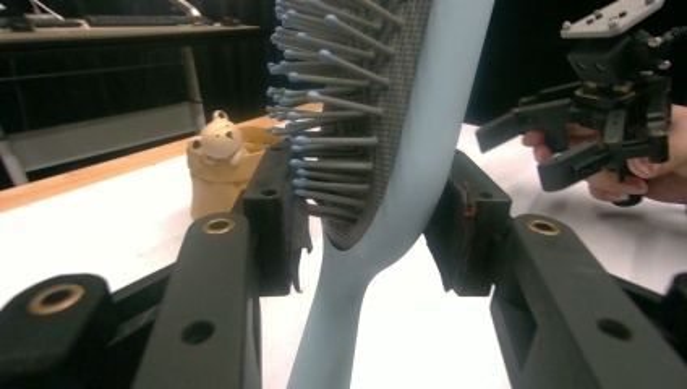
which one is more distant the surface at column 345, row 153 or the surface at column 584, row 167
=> Between the surface at column 345, row 153 and the surface at column 584, row 167, the more distant from the lens is the surface at column 584, row 167.
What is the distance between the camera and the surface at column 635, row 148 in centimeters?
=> The camera sees the surface at column 635, row 148 at a depth of 32.7 centimetres.
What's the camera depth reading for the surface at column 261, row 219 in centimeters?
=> The distance between the camera and the surface at column 261, row 219 comes out to 8.1 centimetres.
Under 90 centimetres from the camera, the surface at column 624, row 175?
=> Yes
